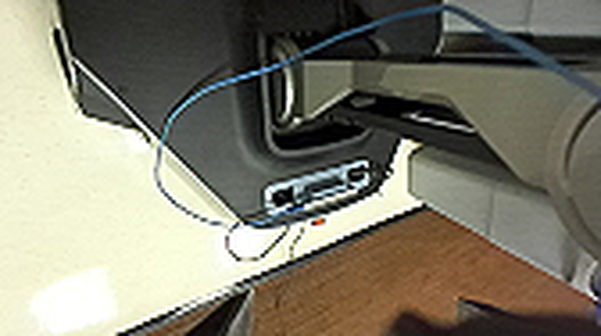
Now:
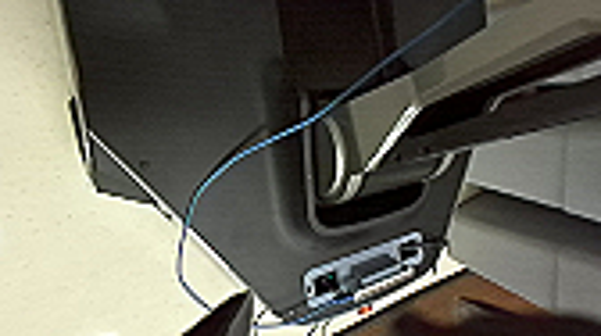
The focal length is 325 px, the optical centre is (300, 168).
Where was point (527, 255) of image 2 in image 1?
[470, 190]
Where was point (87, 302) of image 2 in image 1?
[80, 219]
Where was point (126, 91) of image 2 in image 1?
[105, 23]
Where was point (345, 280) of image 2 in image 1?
[299, 196]
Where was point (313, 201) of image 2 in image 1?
[269, 127]
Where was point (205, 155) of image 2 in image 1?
[177, 84]
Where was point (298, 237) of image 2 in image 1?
[258, 157]
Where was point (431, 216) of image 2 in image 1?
[377, 146]
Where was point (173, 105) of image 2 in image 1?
[147, 38]
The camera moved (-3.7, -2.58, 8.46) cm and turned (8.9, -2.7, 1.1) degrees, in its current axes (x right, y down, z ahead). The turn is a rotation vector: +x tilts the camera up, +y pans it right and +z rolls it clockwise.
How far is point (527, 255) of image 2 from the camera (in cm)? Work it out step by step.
Same point in image 1: (470, 190)
Lens distortion: small
Corrected for the turn = (470, 190) rotated by (-8.9, 2.7, -1.1) degrees = (495, 239)
Disparity in x = 495 - 527 = -32 px
Pixels from centre = 495 - 300 = 195 px
Depth = (focal length * move right - pixels from centre * move ahead) / disparity = (325 * (-3.7) - 195 * 8.46) / (-32) = (-1202.5 - 1649.7) / (-32) = -2852.2 / (-32) = 89.1 cm
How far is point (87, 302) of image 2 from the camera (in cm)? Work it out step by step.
Same point in image 1: (80, 219)
Lens distortion: small
Corrected for the turn = (80, 219) rotated by (-8.9, 2.7, -1.1) degrees = (95, 274)
Disparity in y = 274 - 302 = -28 px
Pixels from centre = 274 - 168 = 106 px
Depth = (focal length * move down - pixels from centre * move ahead) / disparity = (325 * (-2.58) - 106 * 8.46) / (-28) = (-838.5 - 896.76) / (-28) = -1735.26 / (-28) = 62.0 cm
